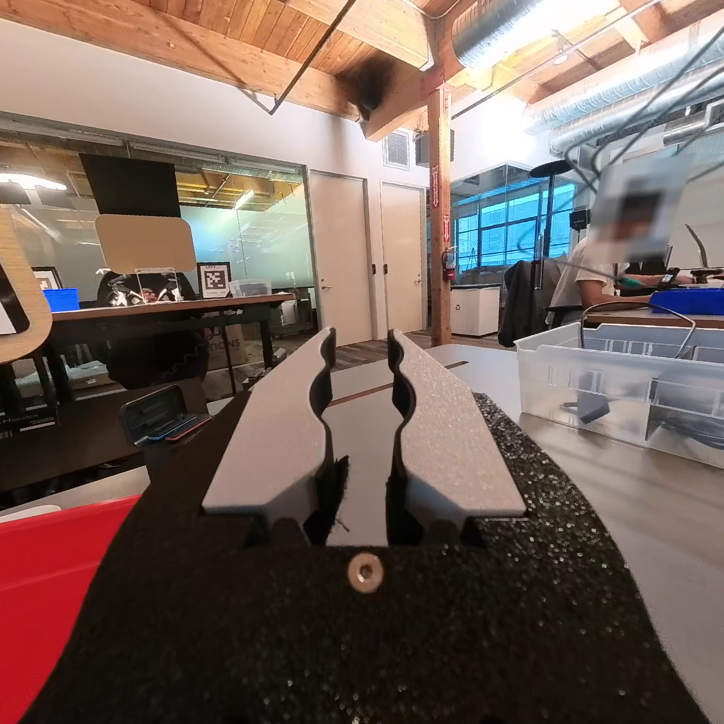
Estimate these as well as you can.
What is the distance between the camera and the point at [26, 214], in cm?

approximately 262.7 cm

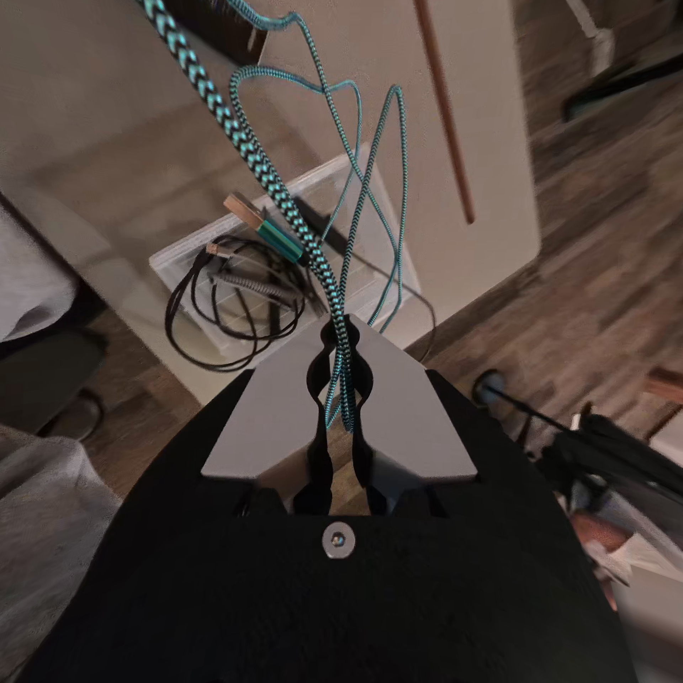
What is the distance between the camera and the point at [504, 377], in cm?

approximately 187.4 cm

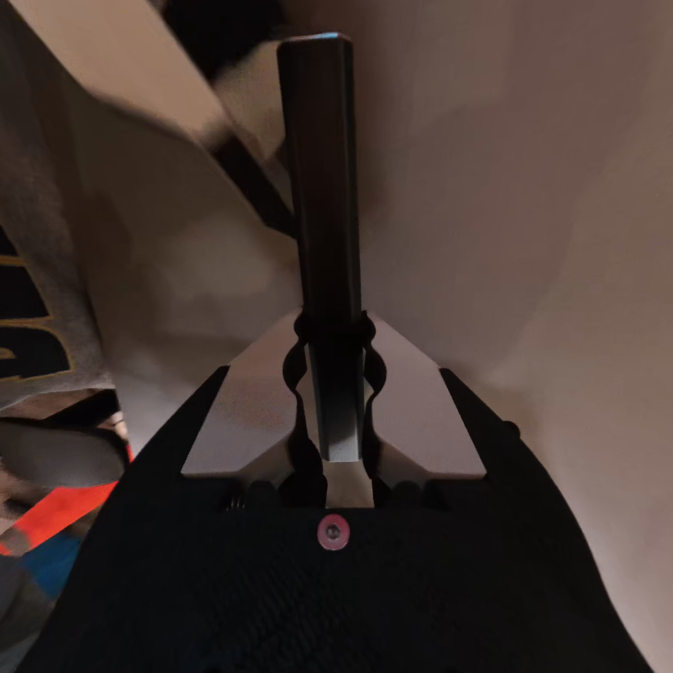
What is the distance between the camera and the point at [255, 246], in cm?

approximately 18.5 cm

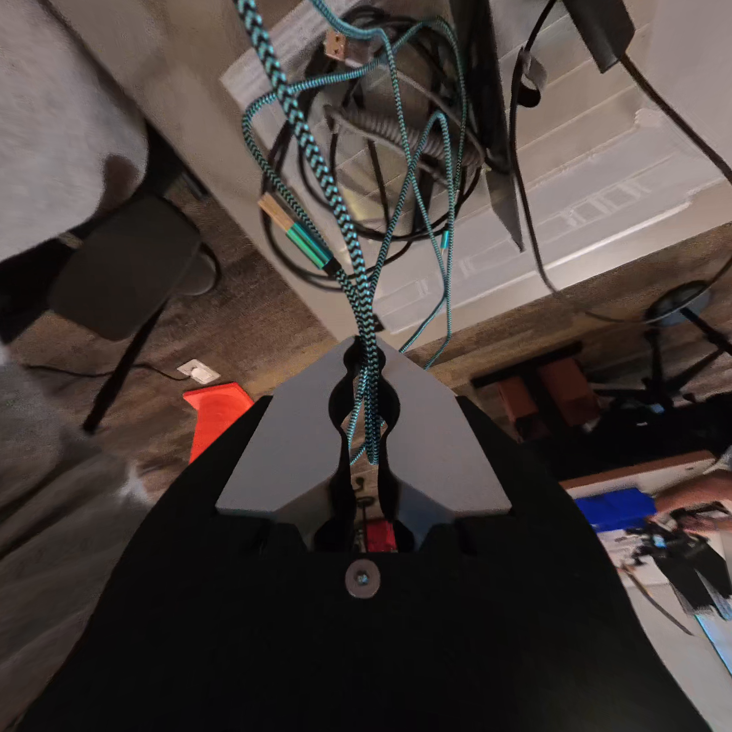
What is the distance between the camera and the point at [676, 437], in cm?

approximately 132.9 cm

